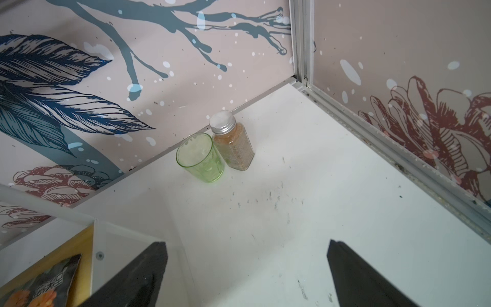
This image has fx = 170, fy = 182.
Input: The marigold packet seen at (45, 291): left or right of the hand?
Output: left
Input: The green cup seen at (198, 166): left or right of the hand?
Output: left
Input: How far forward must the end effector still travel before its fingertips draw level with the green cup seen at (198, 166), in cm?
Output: 19.6
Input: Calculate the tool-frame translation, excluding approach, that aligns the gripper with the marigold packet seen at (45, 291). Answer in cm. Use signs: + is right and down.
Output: [-19.6, 10.0]
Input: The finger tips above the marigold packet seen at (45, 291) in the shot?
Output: yes
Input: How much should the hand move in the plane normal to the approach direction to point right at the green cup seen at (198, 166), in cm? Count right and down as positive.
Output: [-8.5, 6.8]
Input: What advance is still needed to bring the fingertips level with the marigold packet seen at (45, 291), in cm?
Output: 2.9
